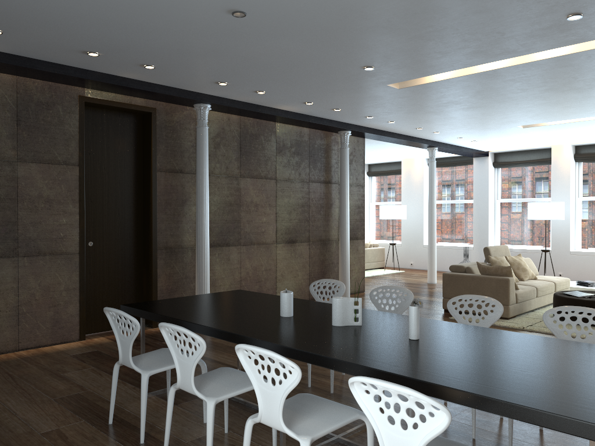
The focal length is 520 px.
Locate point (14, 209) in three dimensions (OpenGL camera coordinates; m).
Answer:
(-2.96, 0.14, -5.40)

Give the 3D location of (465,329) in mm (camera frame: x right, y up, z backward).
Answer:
(1025, -650, -3141)

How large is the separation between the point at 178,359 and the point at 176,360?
1cm

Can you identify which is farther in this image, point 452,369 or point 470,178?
point 470,178

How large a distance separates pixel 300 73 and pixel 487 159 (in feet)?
27.2

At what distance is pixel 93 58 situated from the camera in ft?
16.8

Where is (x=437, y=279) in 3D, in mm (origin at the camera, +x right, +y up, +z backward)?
(3211, -1283, -11792)

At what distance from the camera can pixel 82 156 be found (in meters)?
5.90

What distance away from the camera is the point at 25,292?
5480 mm

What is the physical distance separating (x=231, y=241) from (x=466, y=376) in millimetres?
5505

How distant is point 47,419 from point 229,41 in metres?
3.37

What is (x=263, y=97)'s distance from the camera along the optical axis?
6810 mm

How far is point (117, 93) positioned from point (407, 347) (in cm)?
489

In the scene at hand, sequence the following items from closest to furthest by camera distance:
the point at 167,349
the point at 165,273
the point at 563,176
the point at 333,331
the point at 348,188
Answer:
the point at 333,331 < the point at 167,349 < the point at 165,273 < the point at 348,188 < the point at 563,176

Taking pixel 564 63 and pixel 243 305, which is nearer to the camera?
pixel 243 305

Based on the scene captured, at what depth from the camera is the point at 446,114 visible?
25.9ft

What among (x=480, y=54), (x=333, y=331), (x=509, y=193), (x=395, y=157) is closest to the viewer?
(x=333, y=331)

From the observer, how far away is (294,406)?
2647mm

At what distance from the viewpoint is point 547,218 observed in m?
10.4

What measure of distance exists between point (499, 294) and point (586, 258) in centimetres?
524

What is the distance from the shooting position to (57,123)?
18.7 feet

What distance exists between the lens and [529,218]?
10767 mm

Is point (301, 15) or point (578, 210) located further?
point (578, 210)
